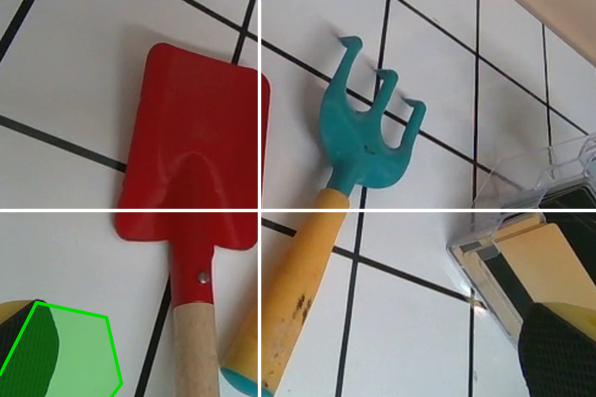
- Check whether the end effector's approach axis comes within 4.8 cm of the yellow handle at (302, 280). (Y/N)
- N.
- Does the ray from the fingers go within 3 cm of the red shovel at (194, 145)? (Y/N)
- N.
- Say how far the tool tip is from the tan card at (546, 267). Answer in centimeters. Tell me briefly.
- Something like 26 cm.
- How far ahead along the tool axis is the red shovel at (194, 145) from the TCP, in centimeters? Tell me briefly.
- Around 13 cm forward.
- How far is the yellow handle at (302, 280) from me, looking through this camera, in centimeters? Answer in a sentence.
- It's roughly 22 cm from the lens.
